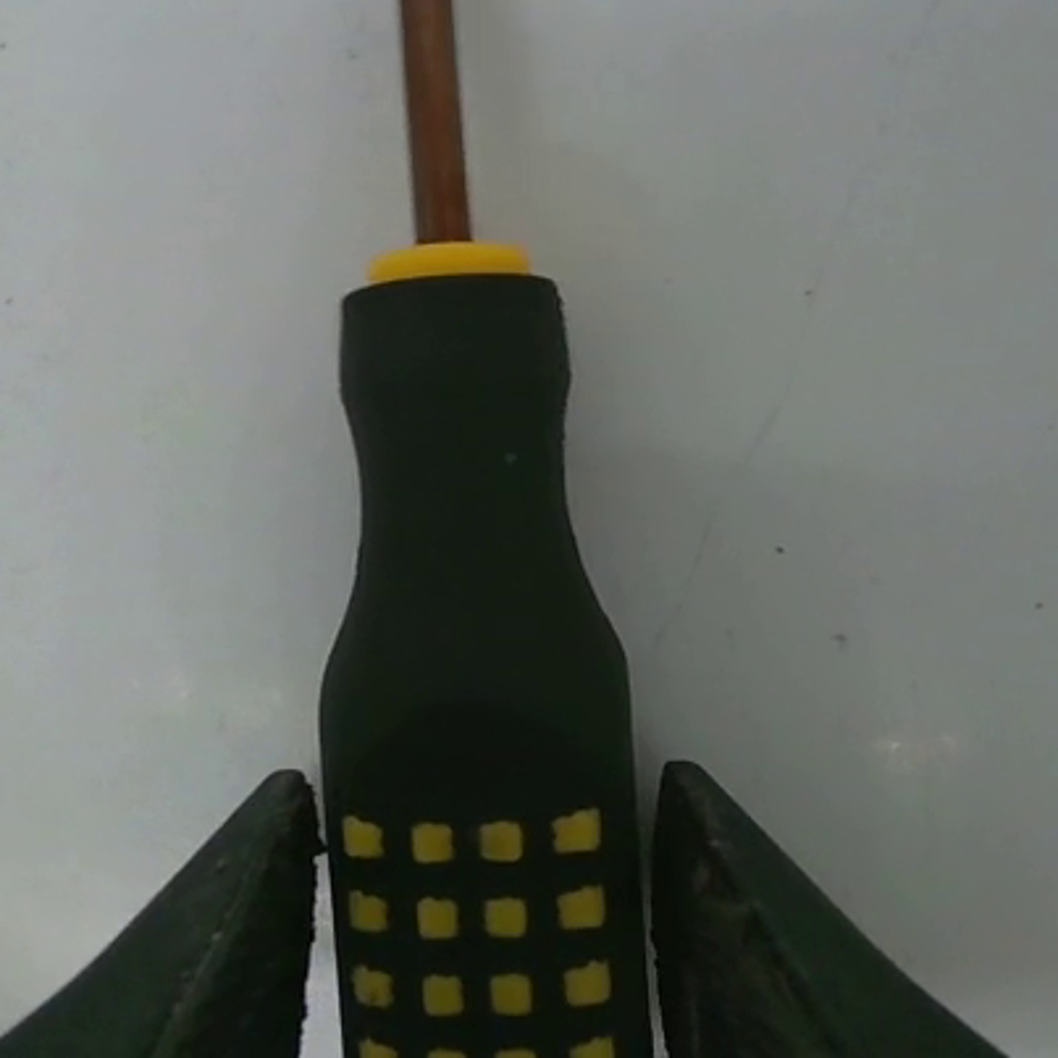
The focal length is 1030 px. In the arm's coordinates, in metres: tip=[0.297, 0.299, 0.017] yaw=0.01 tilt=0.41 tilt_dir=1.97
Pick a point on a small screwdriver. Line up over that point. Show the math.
Small screwdriver: at (473, 697)
Going straight down, the gripper lands at: (485, 825)
Offset right in the image ~ 0.001 m
Offset up in the image ~ 0.017 m
Image right, in the arm's axes = (cos(yaw), sin(yaw)) = (cos(0.01), sin(0.01)) = (1.000, 0.010)
Image up, in the arm's axes = (-sin(yaw), cos(yaw)) = (-0.010, 1.000)
Move = offset right * image right + offset up * image up = 0.001 * (1.000, 0.010) + 0.017 * (-0.010, 1.000) = (0.001, 0.017) m
New position = tip + move = (0.297, 0.299) + (0.001, 0.017) = (0.298, 0.316) m
Distance to move = sqrt(0.001**2 + 0.017**2) = 0.017 m
Lined up to begin with (within 0.02 m)? 0.017 < 0.02, so yes
